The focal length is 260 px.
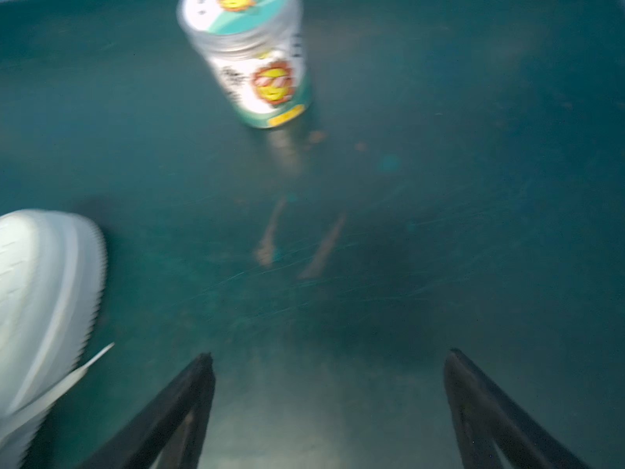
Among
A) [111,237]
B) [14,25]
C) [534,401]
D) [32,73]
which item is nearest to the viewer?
[534,401]

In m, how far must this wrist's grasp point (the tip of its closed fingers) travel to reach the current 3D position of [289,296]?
0.103

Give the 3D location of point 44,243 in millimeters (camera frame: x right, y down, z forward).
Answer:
(-184, 5, 190)

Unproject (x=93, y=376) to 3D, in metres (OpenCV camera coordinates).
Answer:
(-0.158, 0.096, 0.206)

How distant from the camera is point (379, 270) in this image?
0.635 ft

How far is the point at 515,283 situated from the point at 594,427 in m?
0.079

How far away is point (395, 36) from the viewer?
0.255 meters

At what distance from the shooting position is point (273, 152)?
9.36 inches

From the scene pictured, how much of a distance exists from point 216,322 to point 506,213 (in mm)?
228

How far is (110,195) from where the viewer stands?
0.827 feet

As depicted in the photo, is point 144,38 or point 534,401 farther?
point 144,38

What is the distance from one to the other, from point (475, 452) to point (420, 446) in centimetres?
10.7

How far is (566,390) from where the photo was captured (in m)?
0.157

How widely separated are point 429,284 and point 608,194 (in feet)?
0.483

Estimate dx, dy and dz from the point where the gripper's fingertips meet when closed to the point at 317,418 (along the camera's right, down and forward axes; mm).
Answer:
(1, 65, 77)

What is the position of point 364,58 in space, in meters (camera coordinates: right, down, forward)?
(0.053, -0.168, 0.253)

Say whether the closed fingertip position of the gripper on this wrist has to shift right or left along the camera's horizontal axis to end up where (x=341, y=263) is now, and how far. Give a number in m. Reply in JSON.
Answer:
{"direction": "right", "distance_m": 0.019}

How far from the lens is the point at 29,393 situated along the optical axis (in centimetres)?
18.4

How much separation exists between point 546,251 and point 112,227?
347mm

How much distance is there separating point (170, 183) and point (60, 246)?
0.086 meters

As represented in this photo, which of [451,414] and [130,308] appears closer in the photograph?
[451,414]

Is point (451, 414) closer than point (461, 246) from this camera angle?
Yes

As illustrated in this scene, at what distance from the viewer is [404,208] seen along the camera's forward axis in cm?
20.4

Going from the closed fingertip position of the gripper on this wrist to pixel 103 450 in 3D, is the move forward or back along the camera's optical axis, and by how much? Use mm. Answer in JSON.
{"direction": "back", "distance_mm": 33}

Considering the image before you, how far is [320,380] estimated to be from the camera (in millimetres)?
180

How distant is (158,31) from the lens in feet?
1.034

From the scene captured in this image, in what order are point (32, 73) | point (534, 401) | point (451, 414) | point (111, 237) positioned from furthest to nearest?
1. point (32, 73)
2. point (111, 237)
3. point (534, 401)
4. point (451, 414)
